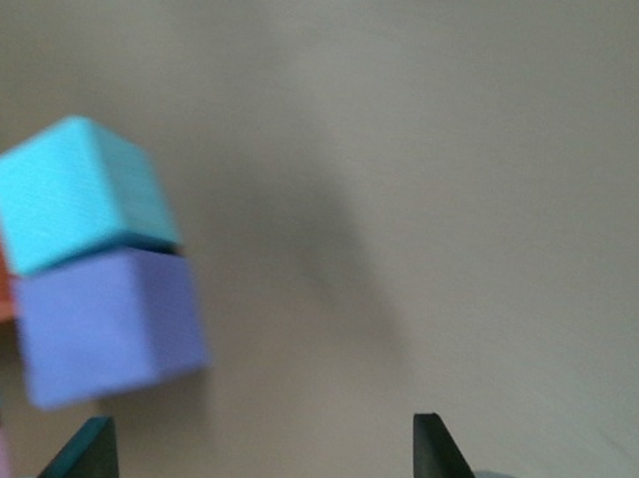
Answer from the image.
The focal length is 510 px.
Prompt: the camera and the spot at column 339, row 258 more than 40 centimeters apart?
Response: no

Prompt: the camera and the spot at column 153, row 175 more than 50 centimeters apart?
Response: no

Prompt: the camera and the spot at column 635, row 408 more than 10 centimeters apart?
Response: yes

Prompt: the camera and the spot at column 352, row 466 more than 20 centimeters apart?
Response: yes

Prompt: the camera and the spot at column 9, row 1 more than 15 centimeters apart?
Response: yes

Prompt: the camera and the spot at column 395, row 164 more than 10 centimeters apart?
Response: yes

